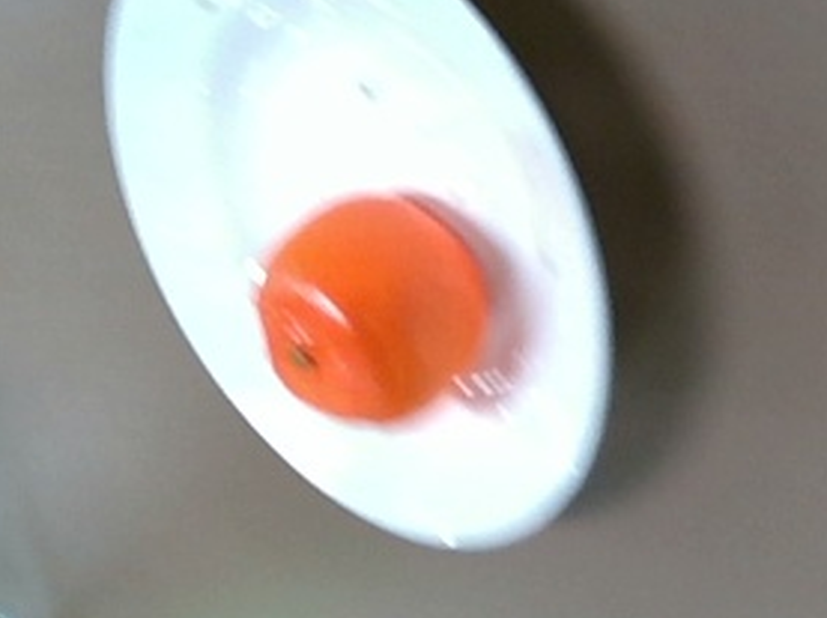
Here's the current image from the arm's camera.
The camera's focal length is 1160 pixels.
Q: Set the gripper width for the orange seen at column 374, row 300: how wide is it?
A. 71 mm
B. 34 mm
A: A.
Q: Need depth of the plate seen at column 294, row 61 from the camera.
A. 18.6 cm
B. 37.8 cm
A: B.
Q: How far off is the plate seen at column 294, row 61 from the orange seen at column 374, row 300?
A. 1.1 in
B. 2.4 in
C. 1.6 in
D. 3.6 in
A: D.
